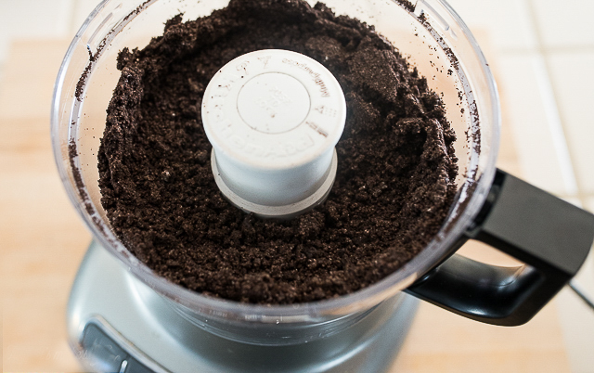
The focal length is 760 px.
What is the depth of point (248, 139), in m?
0.29
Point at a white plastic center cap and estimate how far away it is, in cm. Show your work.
Location: (274, 131)
Edge pixels: (270, 49), (277, 216)
Span in pixels = √((277 − 270)² + (216 − 49)²) = 167 px
True span ≈ 6.4 cm
Depth = focal length × true span ÷ span in pixels = 760 × 6.4 ÷ 167 = 29.1 cm
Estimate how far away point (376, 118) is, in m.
0.32
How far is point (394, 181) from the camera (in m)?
0.31
